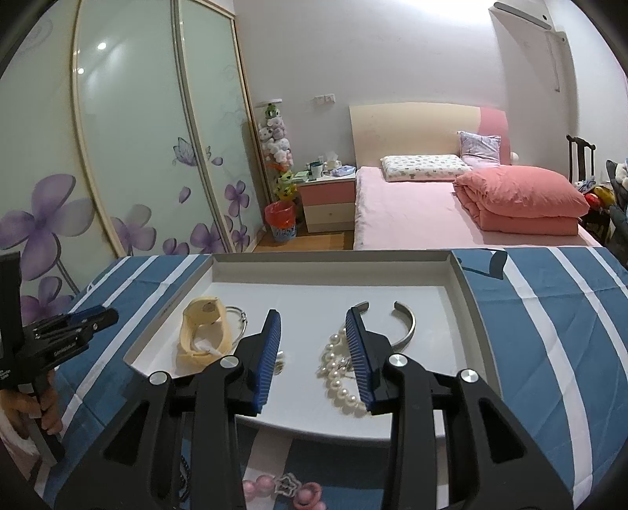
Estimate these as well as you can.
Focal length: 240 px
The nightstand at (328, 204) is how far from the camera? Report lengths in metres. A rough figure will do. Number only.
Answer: 1.90
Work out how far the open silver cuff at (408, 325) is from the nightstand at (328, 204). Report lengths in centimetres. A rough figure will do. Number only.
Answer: 176
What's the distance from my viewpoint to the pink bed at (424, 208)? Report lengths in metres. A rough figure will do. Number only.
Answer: 1.15
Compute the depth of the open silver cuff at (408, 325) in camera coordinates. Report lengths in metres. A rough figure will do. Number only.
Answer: 0.21
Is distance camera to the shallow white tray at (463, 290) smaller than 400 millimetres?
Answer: Yes
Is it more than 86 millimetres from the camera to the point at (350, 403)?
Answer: Yes
